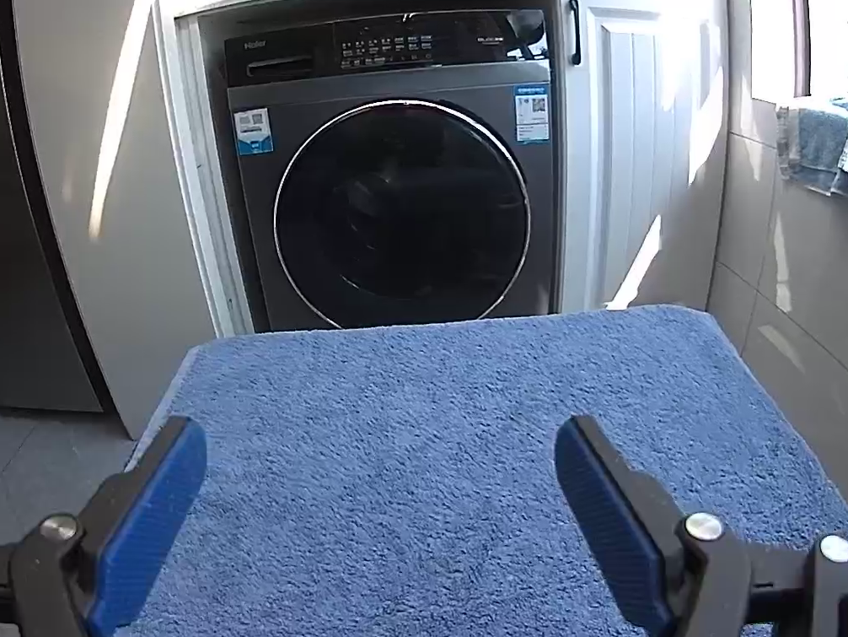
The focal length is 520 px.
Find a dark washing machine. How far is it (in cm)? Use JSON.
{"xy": [395, 143], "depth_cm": 89.0}
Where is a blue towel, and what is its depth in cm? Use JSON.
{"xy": [381, 611], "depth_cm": 26.8}
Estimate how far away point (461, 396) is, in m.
0.454
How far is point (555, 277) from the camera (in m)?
1.060
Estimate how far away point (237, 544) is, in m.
0.322
